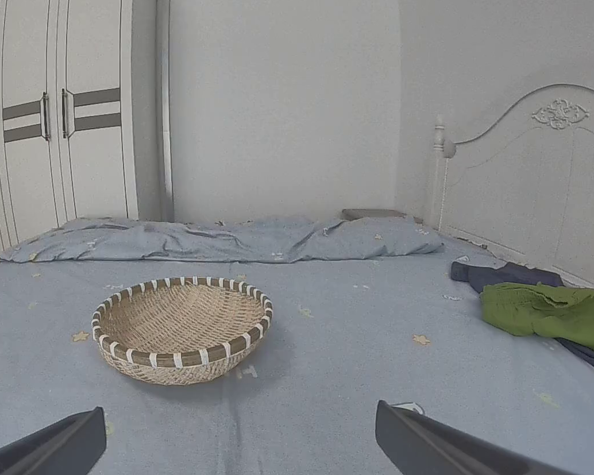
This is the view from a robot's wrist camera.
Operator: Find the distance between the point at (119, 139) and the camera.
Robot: 1.20 metres
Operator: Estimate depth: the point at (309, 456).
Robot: 0.27 metres
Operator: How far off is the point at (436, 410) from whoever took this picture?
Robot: 0.34 metres
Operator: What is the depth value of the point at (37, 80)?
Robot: 1.02 metres
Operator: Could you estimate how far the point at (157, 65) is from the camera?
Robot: 1.57 metres
